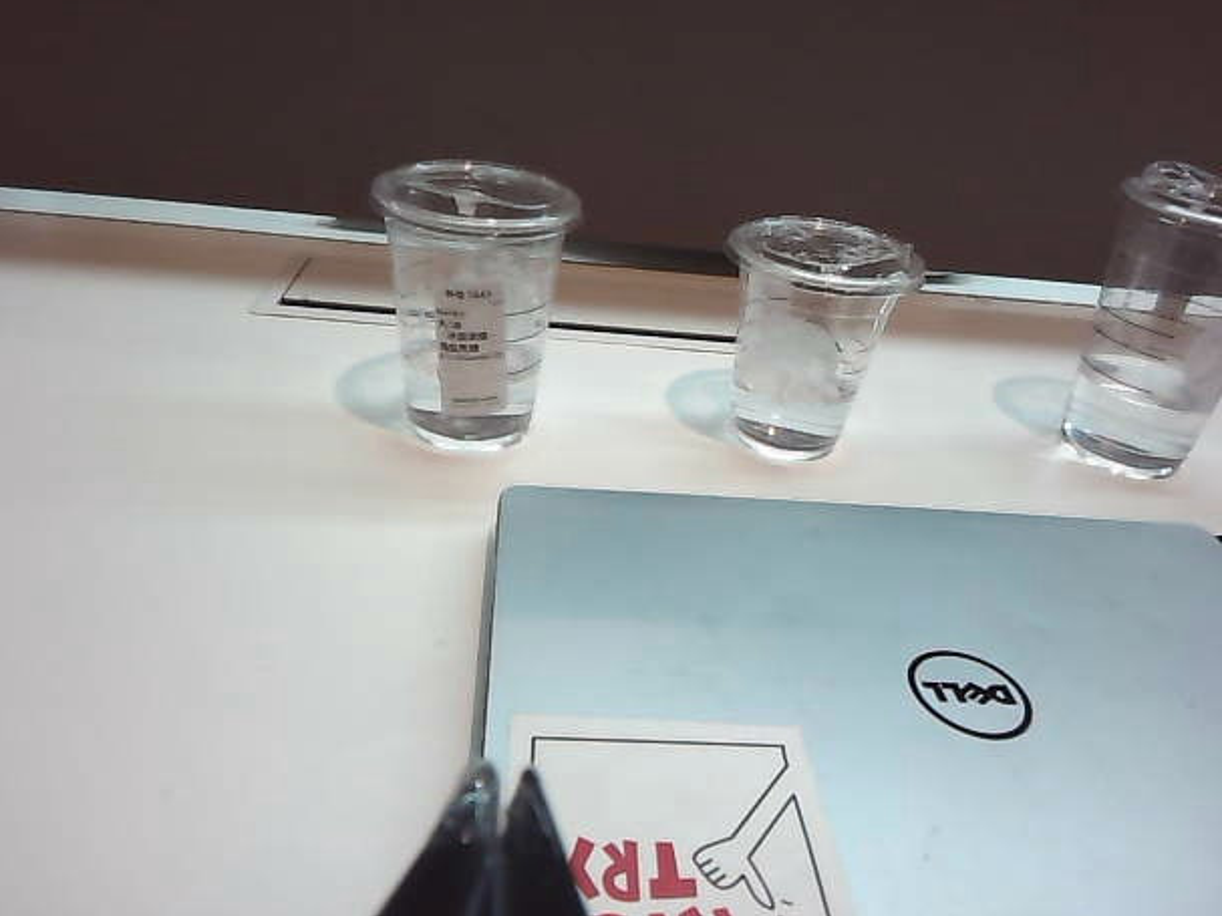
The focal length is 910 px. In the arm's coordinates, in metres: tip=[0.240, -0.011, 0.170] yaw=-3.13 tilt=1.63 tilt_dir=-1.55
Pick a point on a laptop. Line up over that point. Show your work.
Laptop: at (995, 685)
Where the gripper would land: below the image
Gap right in the image ≈ 0.156 m
Gap up in the image ≈ 0.182 m
Image right, in the arm's axes = (cos(yaw), sin(yaw)) = (cos(-3.13), sin(-3.13)) = (-1.000, -0.012)
Image up, in the arm's axes = (-sin(yaw), cos(yaw)) = (0.012, -1.000)
Move = gap right × image right + gap up × image up = 0.156 × (-1.000, -0.012) + 0.182 × (0.012, -1.000) = (-0.154, -0.184) m
New position = tip + move = (0.240, -0.011) + (-0.154, -0.184) = (0.086, -0.195) m
Length of the move = √((-0.154)² + (-0.184)²) = 0.240 m
Already lined up (within 0.02 m)? 0.240 ≥ 0.02, so no
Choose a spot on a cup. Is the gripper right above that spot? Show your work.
Cup: at (478, 228)
Where the gripper would land: below the image
Gap right in the image ≈ -0.043 m
Gap up in the image ≈ 0.325 m
Image right, in the arm's axes = (cos(yaw), sin(yaw)) = (cos(-3.13), sin(-3.13)) = (-1.000, -0.012)
Image up, in the arm's axes = (-sin(yaw), cos(yaw)) = (0.012, -1.000)
Move = gap right × image right + gap up × image up = -0.043 × (-1.000, -0.012) + 0.325 × (0.012, -1.000) = (0.047, -0.324) m
New position = tip + move = (0.240, -0.011) + (0.047, -0.324) = (0.287, -0.335) m
Length of the move = √(0.047² + (-0.324)²) = 0.327 m
Lined up (within 0.02 m)? 0.327 ≥ 0.02, so no
